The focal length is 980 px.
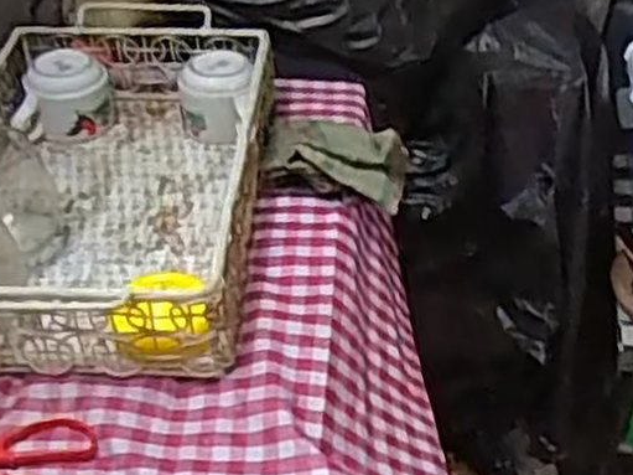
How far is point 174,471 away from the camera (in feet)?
2.108

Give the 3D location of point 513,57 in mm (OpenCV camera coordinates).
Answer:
(217, -198, 1083)

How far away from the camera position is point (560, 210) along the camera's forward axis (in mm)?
1125

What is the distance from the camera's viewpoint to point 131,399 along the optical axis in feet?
2.254

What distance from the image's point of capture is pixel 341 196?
2.807ft

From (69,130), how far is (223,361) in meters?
0.324

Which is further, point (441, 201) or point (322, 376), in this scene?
point (441, 201)

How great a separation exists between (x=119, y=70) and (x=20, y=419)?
407 mm

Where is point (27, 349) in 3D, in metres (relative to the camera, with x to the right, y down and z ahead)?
(-0.203, 0.079, 0.699)

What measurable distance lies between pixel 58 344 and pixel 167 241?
0.503ft

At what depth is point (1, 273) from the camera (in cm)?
77.8

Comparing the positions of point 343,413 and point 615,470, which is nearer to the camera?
point 343,413

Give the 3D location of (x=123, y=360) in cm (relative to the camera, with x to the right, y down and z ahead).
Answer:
(-13.6, 8.7, 69.5)

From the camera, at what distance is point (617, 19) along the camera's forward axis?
151.8 cm

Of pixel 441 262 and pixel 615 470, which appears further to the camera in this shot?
pixel 615 470

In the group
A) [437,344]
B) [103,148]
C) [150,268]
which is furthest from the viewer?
[437,344]

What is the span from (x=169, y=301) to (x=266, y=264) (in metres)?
0.152

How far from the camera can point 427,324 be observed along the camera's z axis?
126.3 centimetres

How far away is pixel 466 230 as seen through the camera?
1.145 m

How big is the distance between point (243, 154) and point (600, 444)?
90.3 cm

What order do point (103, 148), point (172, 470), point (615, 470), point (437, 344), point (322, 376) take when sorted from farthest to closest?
point (615, 470) → point (437, 344) → point (103, 148) → point (322, 376) → point (172, 470)

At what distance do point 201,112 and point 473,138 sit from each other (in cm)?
31.3

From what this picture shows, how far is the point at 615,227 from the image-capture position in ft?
4.705
